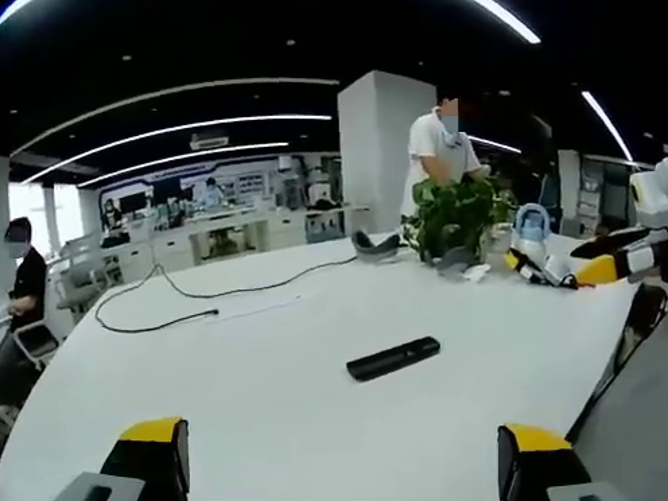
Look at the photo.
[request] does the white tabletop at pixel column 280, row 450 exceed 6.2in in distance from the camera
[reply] Yes
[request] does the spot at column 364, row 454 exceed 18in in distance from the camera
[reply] No
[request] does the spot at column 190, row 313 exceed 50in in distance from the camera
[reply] No
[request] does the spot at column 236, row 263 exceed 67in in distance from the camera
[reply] No
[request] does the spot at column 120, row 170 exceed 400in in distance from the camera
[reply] No
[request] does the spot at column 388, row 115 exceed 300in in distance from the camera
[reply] No
